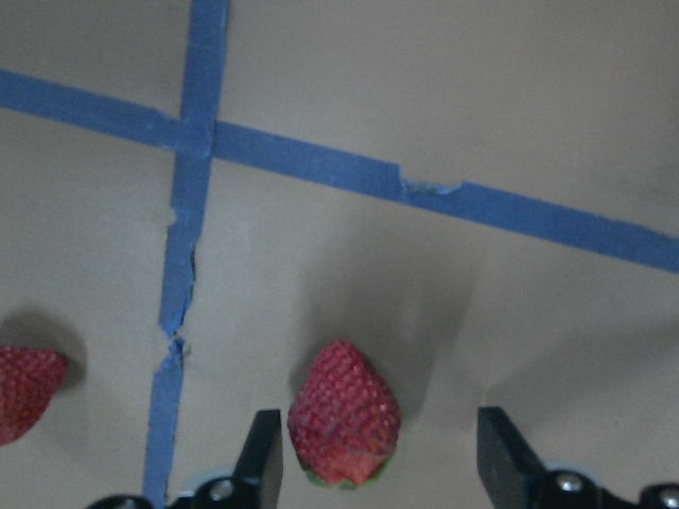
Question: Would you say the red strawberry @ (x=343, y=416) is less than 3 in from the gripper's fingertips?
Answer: yep

